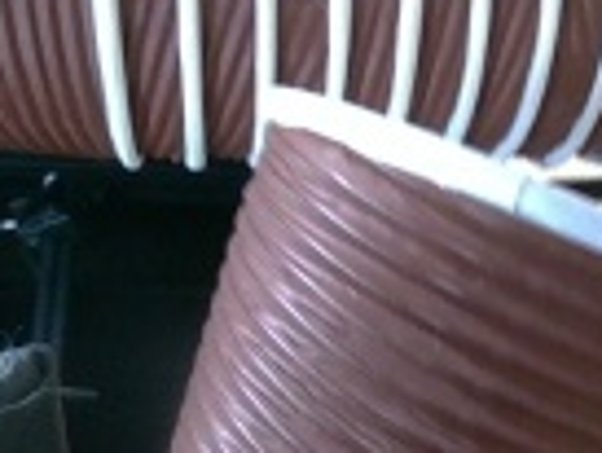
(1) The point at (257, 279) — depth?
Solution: 11.2 centimeters
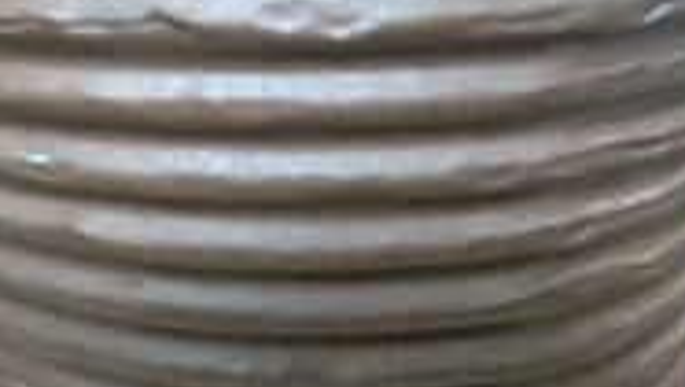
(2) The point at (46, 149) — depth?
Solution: 4.7 centimeters
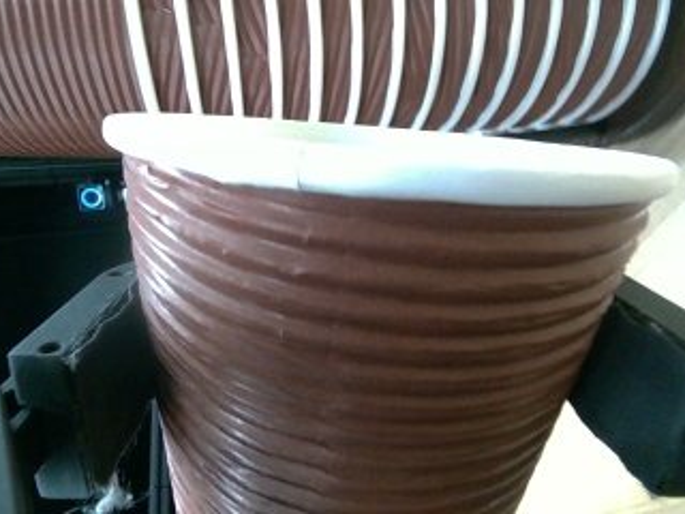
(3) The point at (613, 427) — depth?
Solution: 8.0 centimeters
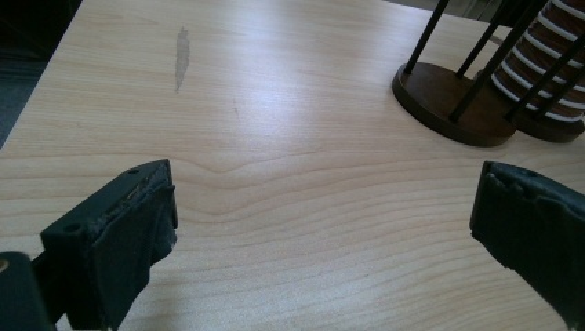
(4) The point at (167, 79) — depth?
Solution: 19.2 centimeters
